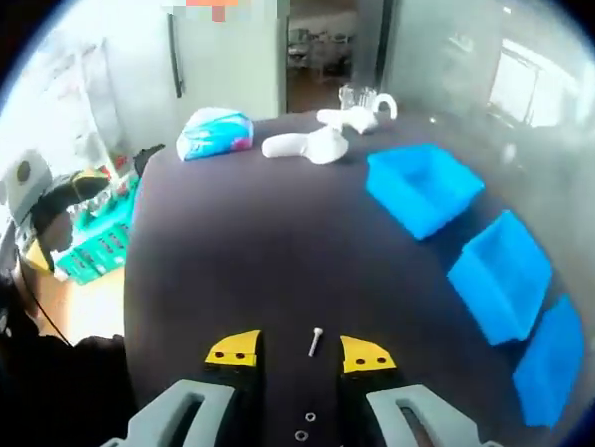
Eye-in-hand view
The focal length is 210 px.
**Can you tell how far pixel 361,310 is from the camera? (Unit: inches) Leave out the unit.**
6.7

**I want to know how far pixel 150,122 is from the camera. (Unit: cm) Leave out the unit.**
114.6

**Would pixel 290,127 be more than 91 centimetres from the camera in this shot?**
no

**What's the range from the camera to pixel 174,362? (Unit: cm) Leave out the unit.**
13.5

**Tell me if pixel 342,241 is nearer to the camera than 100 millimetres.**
no

